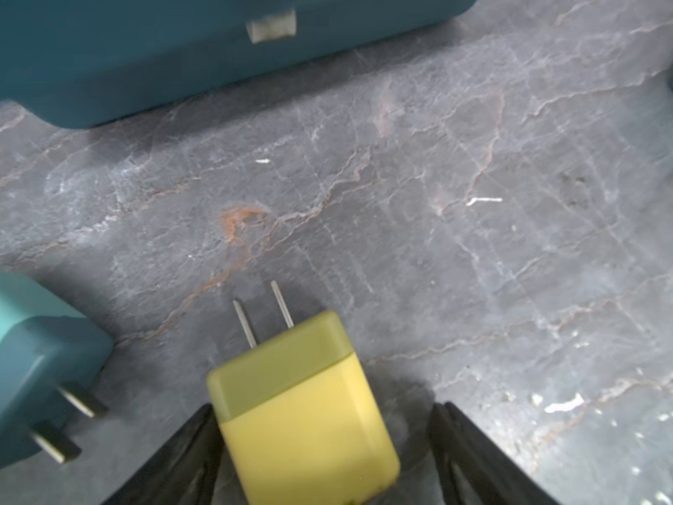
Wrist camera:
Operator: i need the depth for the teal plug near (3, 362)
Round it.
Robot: 7 centimetres
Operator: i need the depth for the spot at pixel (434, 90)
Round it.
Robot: 13 centimetres
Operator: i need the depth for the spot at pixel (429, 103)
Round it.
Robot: 13 centimetres
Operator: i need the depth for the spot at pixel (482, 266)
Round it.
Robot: 11 centimetres
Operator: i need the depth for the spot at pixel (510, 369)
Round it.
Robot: 10 centimetres
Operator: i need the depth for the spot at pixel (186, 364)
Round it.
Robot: 10 centimetres
